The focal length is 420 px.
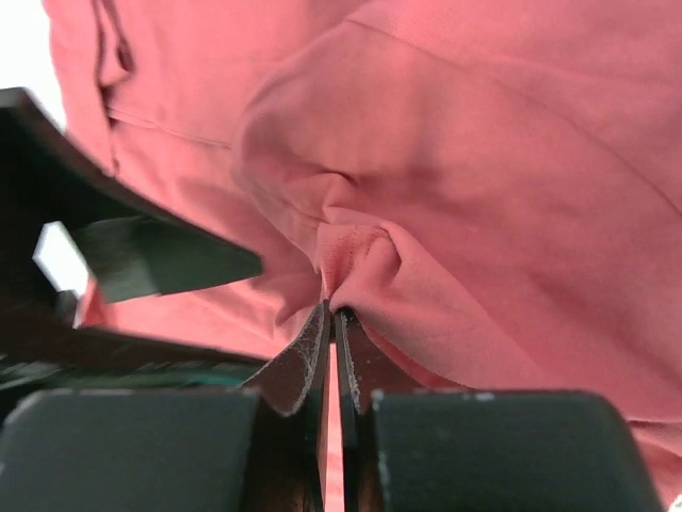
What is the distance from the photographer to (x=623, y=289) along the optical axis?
137 mm

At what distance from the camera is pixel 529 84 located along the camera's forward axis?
137 mm

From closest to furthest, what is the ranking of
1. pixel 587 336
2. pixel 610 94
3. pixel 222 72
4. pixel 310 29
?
1. pixel 610 94
2. pixel 587 336
3. pixel 310 29
4. pixel 222 72

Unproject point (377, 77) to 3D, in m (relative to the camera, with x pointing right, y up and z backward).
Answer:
(0.015, 0.069, -0.160)

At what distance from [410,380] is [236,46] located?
0.213 metres

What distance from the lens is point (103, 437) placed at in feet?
0.105

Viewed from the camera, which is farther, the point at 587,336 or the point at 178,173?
the point at 178,173

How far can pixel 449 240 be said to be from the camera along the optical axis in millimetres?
169

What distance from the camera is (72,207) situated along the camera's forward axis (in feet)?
0.541

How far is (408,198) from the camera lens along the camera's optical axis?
0.580 feet

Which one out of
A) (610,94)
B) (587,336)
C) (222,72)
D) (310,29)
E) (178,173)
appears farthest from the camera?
(178,173)

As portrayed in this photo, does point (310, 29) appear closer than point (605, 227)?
No

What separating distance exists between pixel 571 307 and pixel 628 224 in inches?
1.34

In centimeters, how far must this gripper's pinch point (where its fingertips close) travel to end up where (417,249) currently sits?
3.8

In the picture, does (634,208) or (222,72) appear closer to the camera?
(634,208)

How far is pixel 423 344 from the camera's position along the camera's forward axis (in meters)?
0.141

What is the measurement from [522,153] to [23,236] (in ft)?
0.585

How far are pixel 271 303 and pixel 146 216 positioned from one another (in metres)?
0.089

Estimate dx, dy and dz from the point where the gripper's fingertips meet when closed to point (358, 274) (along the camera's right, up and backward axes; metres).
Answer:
(0.009, 0.014, -0.001)

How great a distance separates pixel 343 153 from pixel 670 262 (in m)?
0.125

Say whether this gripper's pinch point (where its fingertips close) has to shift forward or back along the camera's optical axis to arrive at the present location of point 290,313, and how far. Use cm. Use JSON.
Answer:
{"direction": "forward", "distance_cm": 8.3}

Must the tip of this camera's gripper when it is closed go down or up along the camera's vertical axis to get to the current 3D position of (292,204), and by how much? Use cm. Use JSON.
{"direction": "up", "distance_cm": 4.7}

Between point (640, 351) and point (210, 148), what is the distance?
0.782 ft

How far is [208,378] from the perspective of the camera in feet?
0.467

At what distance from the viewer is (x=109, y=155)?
0.325 m

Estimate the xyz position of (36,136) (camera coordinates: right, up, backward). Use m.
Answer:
(-0.107, 0.043, -0.146)

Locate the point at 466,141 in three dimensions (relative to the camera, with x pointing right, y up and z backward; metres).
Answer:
(0.047, 0.042, -0.152)
